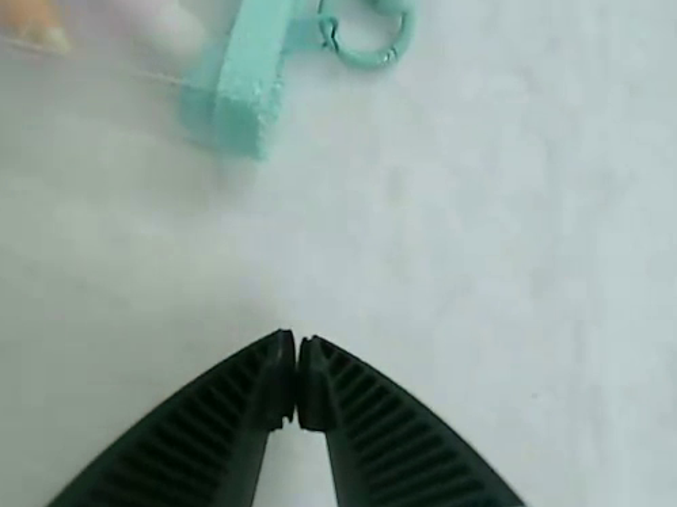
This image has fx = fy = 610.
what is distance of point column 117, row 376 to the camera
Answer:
It's about 0.161 m away.
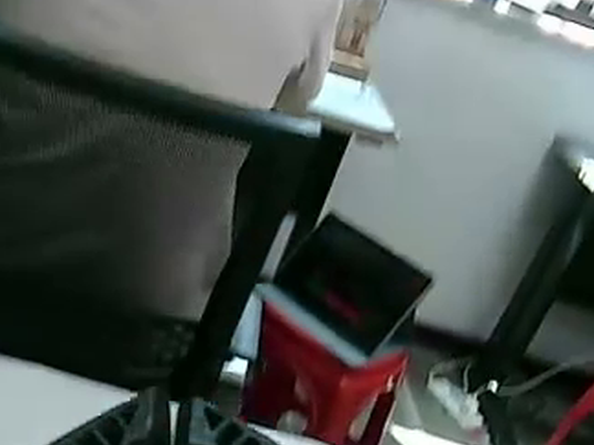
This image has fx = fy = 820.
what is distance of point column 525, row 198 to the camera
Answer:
It's about 2.155 m away.
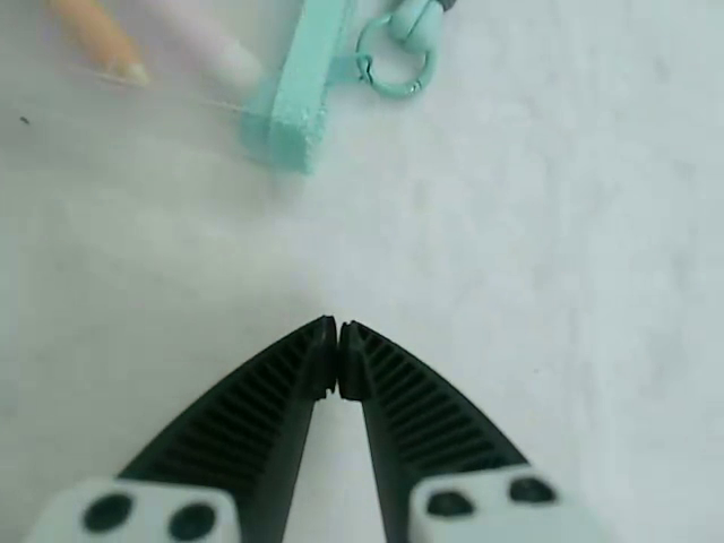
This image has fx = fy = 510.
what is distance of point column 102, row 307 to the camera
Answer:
It's about 0.155 m away.
